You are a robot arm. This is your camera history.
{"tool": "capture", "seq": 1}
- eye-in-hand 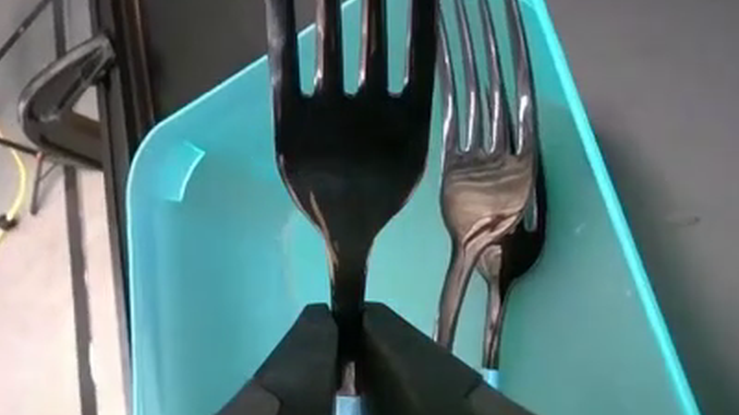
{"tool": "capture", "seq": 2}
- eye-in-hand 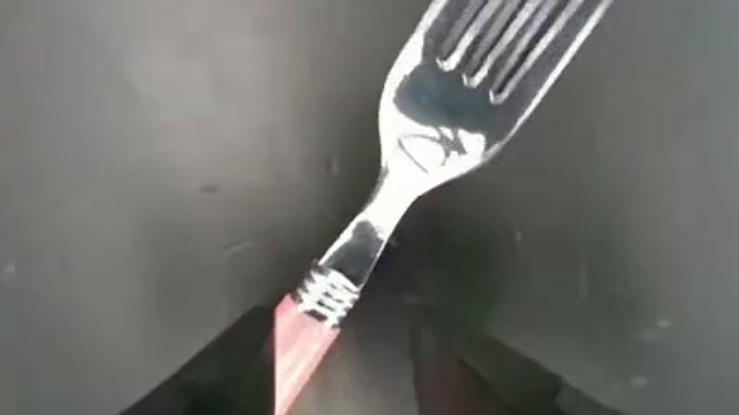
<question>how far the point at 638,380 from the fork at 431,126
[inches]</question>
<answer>2.8 in</answer>
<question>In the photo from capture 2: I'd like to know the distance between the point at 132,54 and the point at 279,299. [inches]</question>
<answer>2.5 in</answer>
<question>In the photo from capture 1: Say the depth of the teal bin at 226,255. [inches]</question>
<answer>8.0 in</answer>
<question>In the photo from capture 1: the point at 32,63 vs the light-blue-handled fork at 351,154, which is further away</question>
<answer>the point at 32,63</answer>
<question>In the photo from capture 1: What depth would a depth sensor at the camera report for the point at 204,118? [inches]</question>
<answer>7.0 in</answer>
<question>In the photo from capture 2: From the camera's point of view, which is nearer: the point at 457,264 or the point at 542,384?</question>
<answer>the point at 542,384</answer>
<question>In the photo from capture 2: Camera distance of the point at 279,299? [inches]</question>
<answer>5.2 in</answer>
